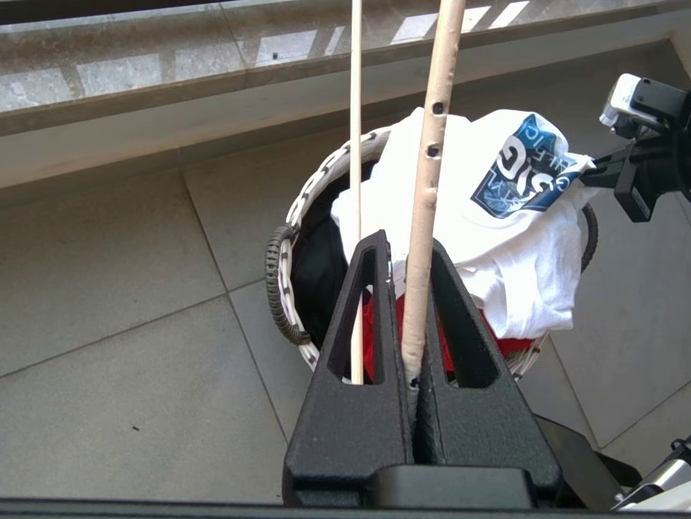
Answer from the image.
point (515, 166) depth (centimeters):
53
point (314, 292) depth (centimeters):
57
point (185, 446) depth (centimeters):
76
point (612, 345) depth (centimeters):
110
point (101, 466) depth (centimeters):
72
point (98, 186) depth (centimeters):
80
